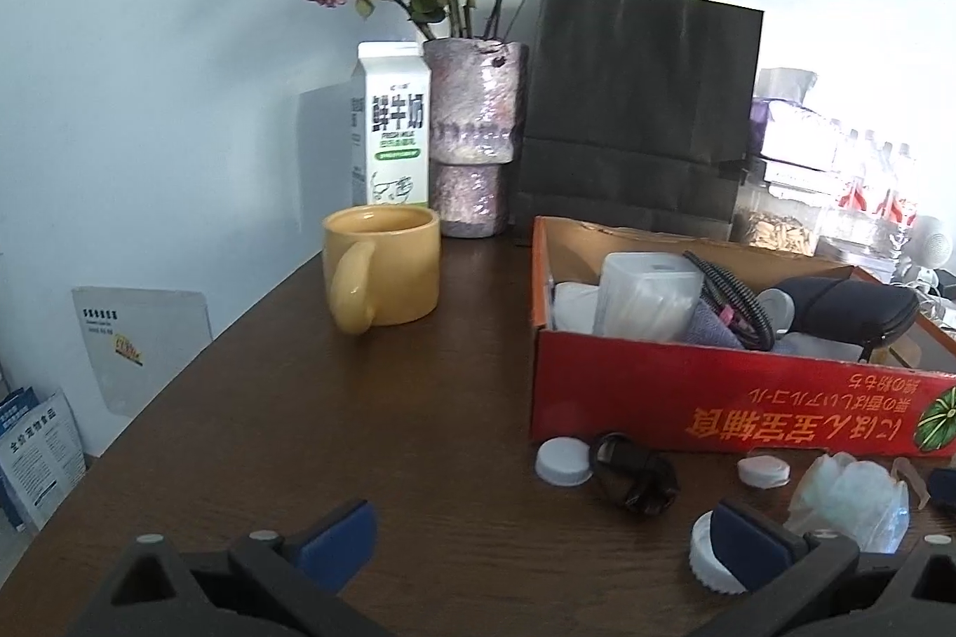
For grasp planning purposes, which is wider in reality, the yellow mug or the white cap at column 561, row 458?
the yellow mug
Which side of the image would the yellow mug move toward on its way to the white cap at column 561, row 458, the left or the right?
right
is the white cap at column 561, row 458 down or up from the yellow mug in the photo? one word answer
down
